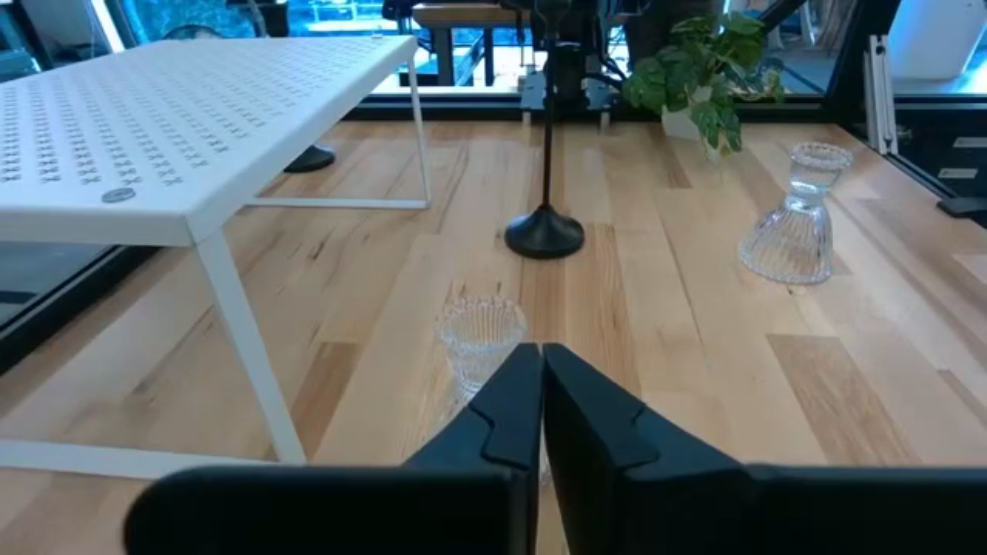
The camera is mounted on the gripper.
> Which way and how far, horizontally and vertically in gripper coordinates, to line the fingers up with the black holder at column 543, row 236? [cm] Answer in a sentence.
To line the gripper up with the black holder at column 543, row 236 in its own frame, it should move 2.9 cm to the right and 5.5 cm down.
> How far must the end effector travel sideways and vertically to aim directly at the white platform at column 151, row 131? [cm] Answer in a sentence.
The lateral and vertical move bringing the gripper in line with the white platform at column 151, row 131 is 16.9 cm to the left and 4.3 cm up.
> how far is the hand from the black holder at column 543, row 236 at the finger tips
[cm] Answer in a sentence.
The separation between the fingertips and the black holder at column 543, row 236 measures 32.8 cm.
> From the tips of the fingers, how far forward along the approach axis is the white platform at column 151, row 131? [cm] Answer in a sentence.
Ignoring sideways offset, the white platform at column 151, row 131 is ahead of the fingertips along the gripper's axis by 14.0 cm.
